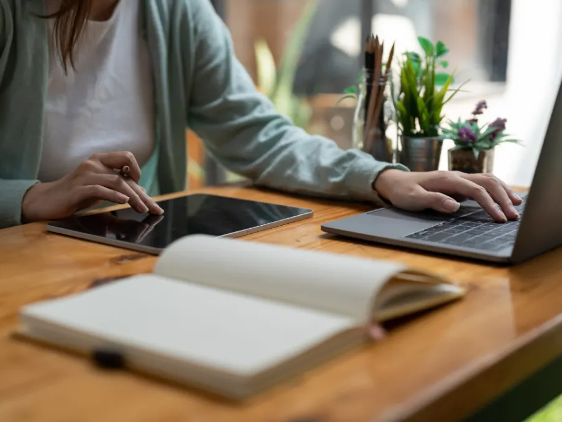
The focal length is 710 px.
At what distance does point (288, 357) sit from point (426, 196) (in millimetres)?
561

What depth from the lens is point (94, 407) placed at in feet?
1.38

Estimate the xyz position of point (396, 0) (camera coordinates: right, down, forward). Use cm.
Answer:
(37, -68, 232)

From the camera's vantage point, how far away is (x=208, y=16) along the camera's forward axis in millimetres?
1399

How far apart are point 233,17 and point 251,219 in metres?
2.12

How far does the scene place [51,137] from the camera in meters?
1.20

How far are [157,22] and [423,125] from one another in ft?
1.72

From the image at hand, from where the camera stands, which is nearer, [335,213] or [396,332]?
[396,332]

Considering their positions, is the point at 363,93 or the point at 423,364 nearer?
the point at 423,364

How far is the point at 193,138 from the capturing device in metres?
2.96

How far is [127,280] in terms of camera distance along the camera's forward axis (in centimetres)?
61

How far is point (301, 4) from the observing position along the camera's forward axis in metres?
2.75

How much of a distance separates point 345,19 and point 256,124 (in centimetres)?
138

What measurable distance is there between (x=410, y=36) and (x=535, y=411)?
1858 mm

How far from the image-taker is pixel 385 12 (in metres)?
2.35

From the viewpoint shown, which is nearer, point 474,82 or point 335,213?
point 335,213

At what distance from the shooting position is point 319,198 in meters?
1.18

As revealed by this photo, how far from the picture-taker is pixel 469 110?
6.48 feet

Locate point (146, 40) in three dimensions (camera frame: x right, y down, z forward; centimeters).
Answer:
(-26, -33, 135)

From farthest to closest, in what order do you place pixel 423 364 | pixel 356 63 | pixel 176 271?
1. pixel 356 63
2. pixel 176 271
3. pixel 423 364

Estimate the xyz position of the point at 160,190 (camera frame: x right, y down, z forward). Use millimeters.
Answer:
(-247, -41, 1438)

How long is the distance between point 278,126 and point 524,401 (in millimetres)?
858

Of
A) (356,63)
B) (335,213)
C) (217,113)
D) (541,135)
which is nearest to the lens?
(335,213)
